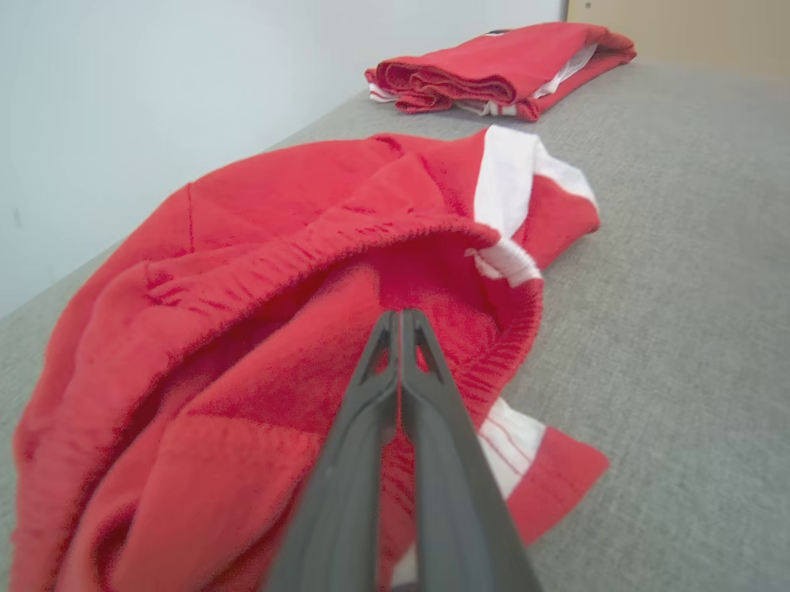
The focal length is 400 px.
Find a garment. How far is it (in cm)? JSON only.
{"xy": [510, 71], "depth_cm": 27.3}
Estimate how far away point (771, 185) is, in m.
0.220
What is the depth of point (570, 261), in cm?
18.0
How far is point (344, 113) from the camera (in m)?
0.336
